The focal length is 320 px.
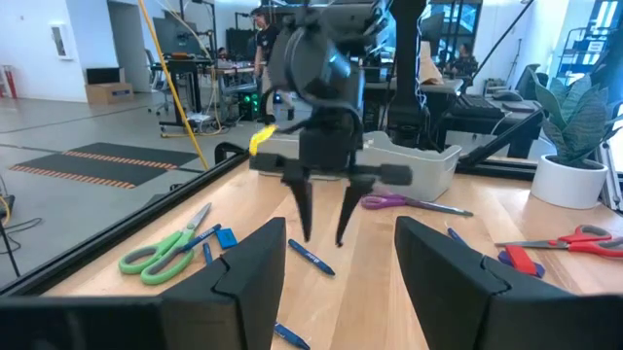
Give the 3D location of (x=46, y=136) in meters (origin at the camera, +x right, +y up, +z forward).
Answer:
(-3.407, 0.527, 3.965)

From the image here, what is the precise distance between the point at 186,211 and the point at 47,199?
2.616m

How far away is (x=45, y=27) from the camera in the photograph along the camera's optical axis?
5065mm

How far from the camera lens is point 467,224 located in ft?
1.597

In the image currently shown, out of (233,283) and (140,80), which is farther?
(140,80)

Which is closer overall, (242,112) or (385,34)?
(385,34)

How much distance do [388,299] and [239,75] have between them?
493.3cm

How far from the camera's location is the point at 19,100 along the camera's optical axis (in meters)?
5.663

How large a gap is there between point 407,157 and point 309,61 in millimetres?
320

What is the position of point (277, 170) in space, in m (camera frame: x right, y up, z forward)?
(-0.041, 0.008, 0.354)

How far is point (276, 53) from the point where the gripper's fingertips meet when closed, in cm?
22.8

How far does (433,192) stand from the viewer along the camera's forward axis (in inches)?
21.68

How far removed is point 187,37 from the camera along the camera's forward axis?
3.682 m

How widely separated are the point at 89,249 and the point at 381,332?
35.2 cm

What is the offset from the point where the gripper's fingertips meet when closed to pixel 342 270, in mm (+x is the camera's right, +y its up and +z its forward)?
(23, -91, 265)

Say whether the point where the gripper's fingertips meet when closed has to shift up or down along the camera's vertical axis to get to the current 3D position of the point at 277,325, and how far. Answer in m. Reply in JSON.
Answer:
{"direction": "down", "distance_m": 0.117}

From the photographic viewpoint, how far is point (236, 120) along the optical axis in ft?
15.614

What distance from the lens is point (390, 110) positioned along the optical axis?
69.8cm

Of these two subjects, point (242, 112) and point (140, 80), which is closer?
point (242, 112)

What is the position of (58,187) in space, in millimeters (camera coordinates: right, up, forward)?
(-2113, -76, 2582)

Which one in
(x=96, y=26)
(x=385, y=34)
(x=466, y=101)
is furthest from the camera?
(x=96, y=26)

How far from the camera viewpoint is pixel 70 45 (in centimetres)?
514.8

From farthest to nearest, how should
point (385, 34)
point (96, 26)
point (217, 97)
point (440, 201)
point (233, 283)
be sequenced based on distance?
point (96, 26) > point (217, 97) > point (440, 201) > point (385, 34) > point (233, 283)

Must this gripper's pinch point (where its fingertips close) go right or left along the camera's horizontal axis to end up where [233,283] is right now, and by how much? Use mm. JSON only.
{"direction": "left", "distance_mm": 26}

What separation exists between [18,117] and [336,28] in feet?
20.913

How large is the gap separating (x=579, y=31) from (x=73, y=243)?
5468mm

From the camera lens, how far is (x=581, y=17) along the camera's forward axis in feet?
12.185
